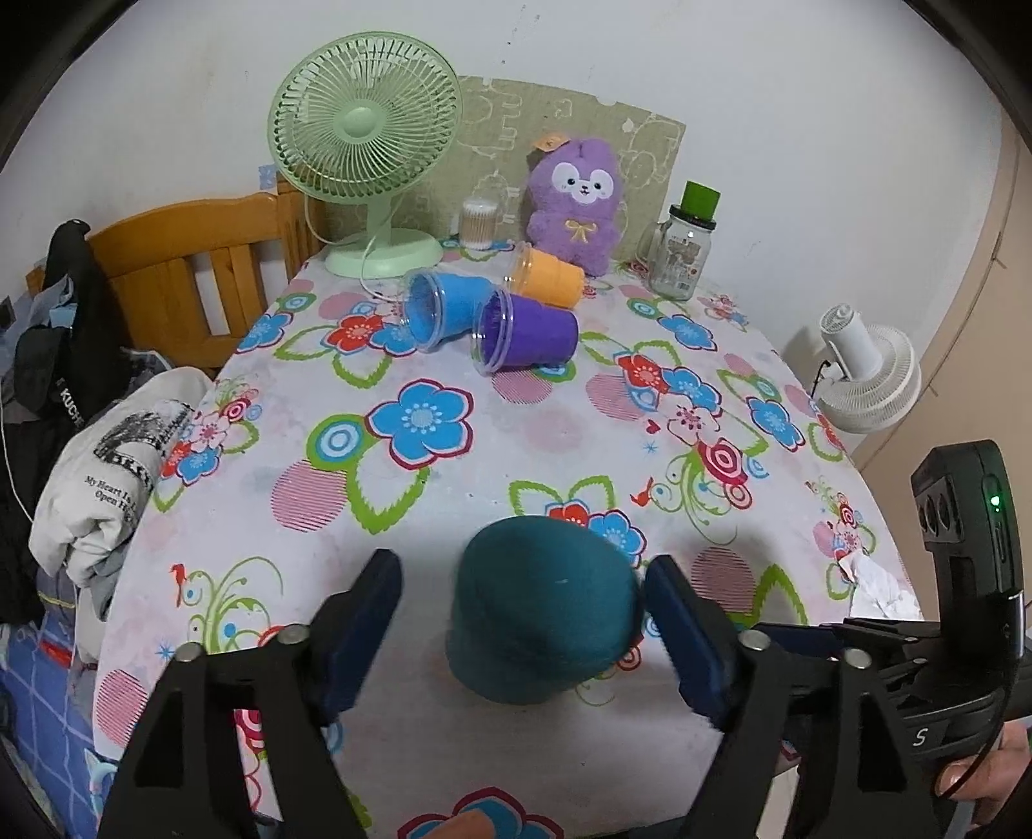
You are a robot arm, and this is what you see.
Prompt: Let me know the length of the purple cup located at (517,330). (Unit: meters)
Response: Approximately 0.095 meters

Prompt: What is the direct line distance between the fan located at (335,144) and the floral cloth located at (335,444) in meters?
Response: Approximately 0.318 meters

